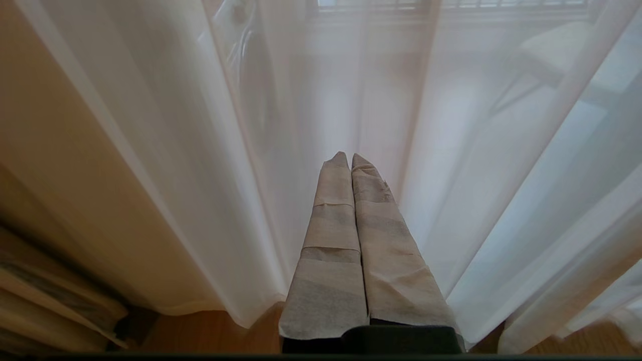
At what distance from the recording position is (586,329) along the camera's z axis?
42.36 inches

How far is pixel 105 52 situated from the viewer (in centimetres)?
49.9

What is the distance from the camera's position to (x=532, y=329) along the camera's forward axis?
0.930m

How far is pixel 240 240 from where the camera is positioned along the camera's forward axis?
0.870 meters

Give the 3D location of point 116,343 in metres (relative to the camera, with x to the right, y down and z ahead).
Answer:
(-0.655, 0.509, 1.032)

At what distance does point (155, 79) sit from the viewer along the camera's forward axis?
55.1 cm

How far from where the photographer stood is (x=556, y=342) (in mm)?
1051

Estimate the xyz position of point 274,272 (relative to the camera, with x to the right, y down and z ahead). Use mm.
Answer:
(-145, 271, 1015)

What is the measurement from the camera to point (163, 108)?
588mm

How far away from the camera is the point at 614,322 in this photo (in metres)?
1.073
